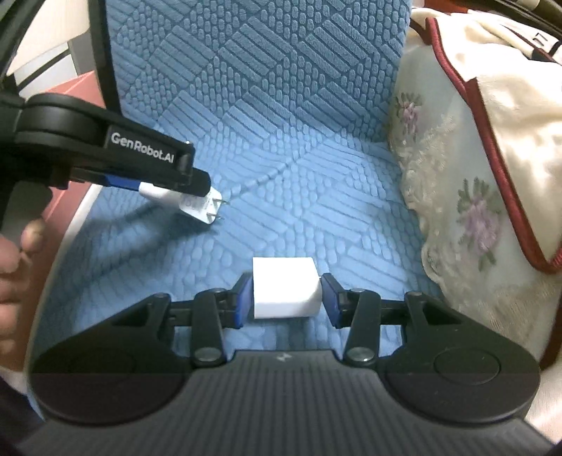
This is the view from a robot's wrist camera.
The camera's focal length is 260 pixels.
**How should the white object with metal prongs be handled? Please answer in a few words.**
Gently, without bending the prongs

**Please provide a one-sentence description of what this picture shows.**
Black gripper fingertips are on either side of a small white block above a blue textured surface, with a white pronged object and a black device at the left and a floral pillow at the right.

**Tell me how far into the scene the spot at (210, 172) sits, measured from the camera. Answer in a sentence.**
It's 27.4 centimeters away.

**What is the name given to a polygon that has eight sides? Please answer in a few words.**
An octagon

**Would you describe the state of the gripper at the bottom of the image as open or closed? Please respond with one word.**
Closed

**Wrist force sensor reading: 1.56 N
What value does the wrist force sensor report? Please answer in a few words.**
1.56 N

